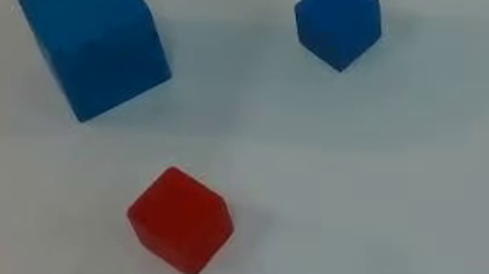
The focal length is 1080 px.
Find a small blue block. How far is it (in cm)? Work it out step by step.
Position in the image: (87, 13)
Endpoints: (47, 57), (148, 7)
Size in pixels = √((148 − 47)² + (57 − 7)²) = 113 px
Real size ≈ 4.9 cm
Depth = focal length × real size ÷ size in pixels = 1080 × 4.9 ÷ 113 = 46.8 cm
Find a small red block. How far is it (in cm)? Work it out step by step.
Position in the image: (181, 218)
Endpoints: (146, 189), (215, 250)
Size in pixels = √((215 − 146)² + (250 − 189)²) = 92 px
Real size ≈ 3.8 cm
Depth = focal length × real size ÷ size in pixels = 1080 × 3.8 ÷ 92 = 44.6 cm
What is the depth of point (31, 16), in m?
0.48
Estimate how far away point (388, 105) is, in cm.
49.3
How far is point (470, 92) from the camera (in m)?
0.49
